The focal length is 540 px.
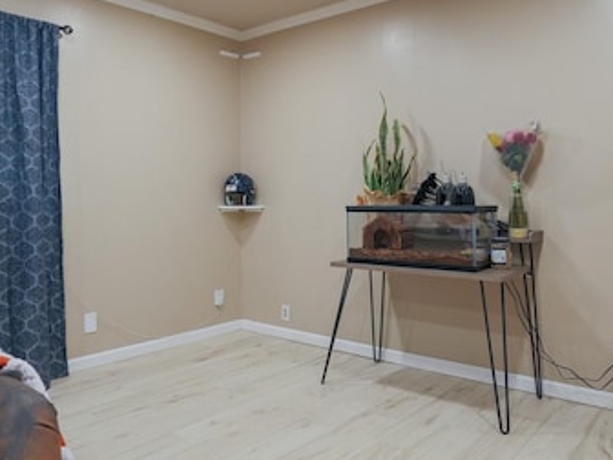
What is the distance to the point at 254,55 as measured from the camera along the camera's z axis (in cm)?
416

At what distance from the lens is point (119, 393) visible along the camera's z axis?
3.01m

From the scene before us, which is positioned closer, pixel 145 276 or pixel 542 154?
pixel 542 154

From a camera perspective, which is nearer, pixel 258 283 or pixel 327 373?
pixel 327 373

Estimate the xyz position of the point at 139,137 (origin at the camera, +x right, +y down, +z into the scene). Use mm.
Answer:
(-1108, -624, 3630)

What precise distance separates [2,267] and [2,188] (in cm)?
42

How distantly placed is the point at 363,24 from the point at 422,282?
5.65ft

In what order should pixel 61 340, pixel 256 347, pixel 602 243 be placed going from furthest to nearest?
pixel 256 347
pixel 61 340
pixel 602 243

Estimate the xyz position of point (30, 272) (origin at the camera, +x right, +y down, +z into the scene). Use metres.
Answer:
(-1.52, 0.23, 3.08)

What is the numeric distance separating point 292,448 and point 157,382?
1141 mm

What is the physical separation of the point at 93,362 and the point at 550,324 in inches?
105

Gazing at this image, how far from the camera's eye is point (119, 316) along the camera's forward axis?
141 inches

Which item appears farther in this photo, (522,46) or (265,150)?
(265,150)

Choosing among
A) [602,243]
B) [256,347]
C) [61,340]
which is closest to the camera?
[602,243]

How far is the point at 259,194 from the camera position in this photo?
165 inches

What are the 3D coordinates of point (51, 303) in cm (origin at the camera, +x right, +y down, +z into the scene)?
(-146, 41, 321)

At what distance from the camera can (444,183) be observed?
3.08 m

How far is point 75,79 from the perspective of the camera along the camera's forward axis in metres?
3.31

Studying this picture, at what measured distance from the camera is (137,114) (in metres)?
3.61

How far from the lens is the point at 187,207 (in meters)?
3.93

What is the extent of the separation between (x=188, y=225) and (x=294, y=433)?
6.30ft

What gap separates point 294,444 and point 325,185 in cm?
188

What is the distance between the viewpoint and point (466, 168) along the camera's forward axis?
3079mm
